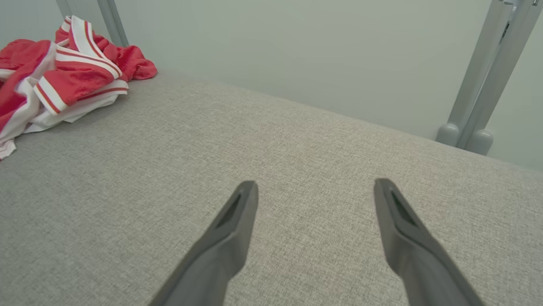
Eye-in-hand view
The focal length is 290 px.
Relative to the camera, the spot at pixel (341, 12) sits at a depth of 53.3 centimetres.
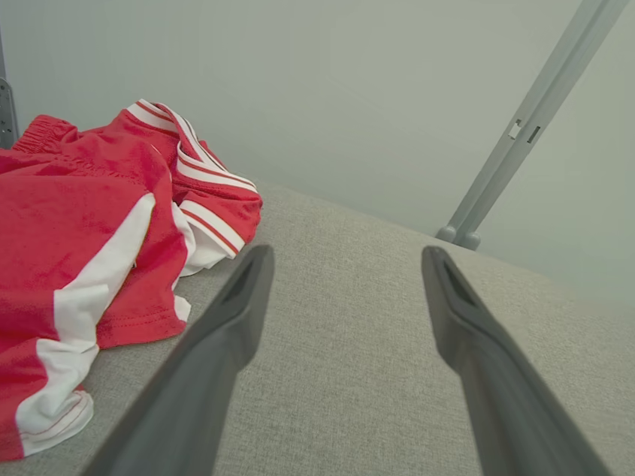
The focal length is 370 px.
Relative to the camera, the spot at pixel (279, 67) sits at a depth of 62.3 centimetres.
